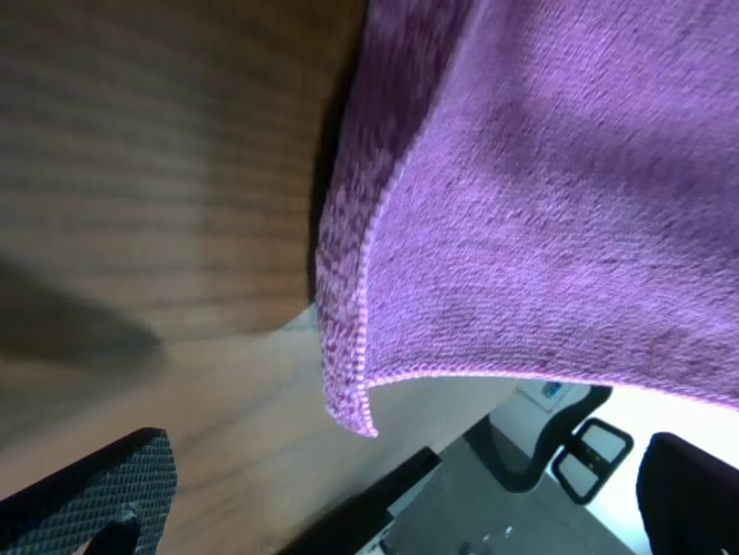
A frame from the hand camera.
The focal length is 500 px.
Tell me the distance from the viewpoint to the surface at (x=401, y=424). Report lengths in millimeters. Return JSON.
Answer: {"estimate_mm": 340}
Distance from camera: which is greater, the surface at (x=474, y=406) or the surface at (x=498, y=227)? Return JSON.
Answer: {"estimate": "surface at (x=474, y=406)"}
What's the depth of the surface at (x=542, y=270) in this frame (millimeters)? Return JSON.
Answer: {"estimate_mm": 141}
Give me the depth of the surface at (x=156, y=529). Report lengths in millimeters. Return JSON.
Answer: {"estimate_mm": 94}
I want to know how far the surface at (x=63, y=435) is from the camera. Report lengths in millimeters. Return JSON.
Answer: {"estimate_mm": 106}
What's the camera depth reading for the surface at (x=715, y=59) (millimeters)? Return JSON.
Answer: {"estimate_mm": 120}
